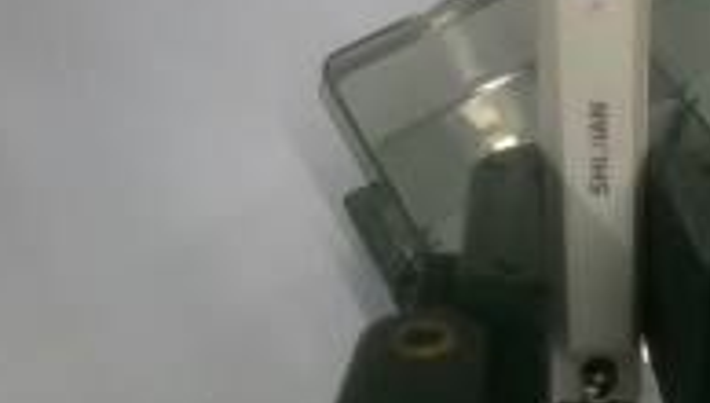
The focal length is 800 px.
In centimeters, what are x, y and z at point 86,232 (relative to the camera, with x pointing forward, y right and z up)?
(21.9, -6.6, -0.7)

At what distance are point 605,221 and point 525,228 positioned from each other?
0.041 feet

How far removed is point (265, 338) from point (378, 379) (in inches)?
5.39

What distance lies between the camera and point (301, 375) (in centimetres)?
19.4

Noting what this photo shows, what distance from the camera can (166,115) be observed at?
0.23 meters

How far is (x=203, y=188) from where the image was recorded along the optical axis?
218 mm

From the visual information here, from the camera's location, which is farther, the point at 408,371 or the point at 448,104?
the point at 448,104

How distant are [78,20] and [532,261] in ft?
0.68

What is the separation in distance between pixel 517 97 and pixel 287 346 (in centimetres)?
8.6

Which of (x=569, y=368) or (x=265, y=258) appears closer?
(x=569, y=368)

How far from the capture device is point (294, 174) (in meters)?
0.21

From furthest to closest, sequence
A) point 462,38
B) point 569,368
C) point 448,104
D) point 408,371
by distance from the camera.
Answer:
point 448,104
point 462,38
point 569,368
point 408,371

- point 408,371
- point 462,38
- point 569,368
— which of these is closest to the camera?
point 408,371

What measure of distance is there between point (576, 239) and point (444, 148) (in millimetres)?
124

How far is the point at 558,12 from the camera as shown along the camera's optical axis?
0.275 ft

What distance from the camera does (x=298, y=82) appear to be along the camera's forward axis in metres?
0.23

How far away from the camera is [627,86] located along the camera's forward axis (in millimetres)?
83

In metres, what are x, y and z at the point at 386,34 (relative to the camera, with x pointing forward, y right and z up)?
(0.180, 0.007, 0.038)

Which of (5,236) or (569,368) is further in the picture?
(5,236)

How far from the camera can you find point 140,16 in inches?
9.62

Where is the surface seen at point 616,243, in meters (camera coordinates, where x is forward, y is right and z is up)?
(0.086, 0.029, -0.005)

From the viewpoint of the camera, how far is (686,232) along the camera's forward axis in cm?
7.4

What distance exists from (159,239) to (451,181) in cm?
7.5
